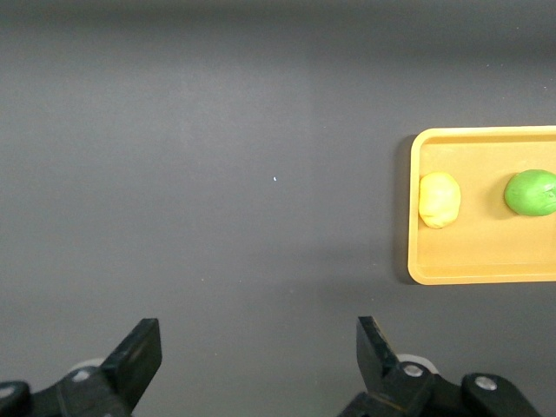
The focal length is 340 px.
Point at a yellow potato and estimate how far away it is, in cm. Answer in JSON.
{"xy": [439, 188], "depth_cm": 53.1}
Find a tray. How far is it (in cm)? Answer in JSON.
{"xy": [493, 245], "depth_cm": 58.7}
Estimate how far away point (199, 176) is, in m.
0.57
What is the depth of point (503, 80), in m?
0.55
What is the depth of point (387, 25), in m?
0.54
